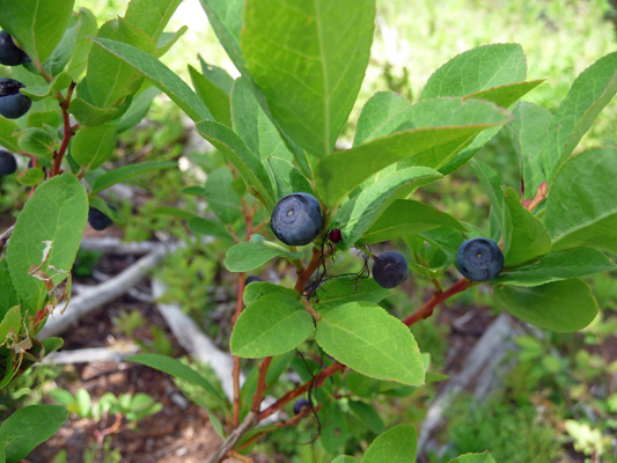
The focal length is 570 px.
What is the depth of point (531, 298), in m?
0.144
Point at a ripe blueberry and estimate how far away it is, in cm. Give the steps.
Location: (296, 219)
Endpoints: (280, 240), (314, 197)
Apparent size = √((314 - 280)² + (240 - 197)²) = 55 px
Actual size ≈ 1.1 cm
Depth = focal length · actual size / apparent size = 570 · 1.1 / 55 = 11.4 cm
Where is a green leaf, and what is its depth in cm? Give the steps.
Location: (405, 142)
Endpoints: (317, 184), (491, 103)
Apparent size = √((491 - 317)² + (184 - 103)²) = 192 px
Actual size ≈ 3.1 cm
Depth = focal length · actual size / apparent size = 570 · 3.1 / 192 = 9.2 cm
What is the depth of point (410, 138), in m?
0.088
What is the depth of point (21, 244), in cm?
13.8
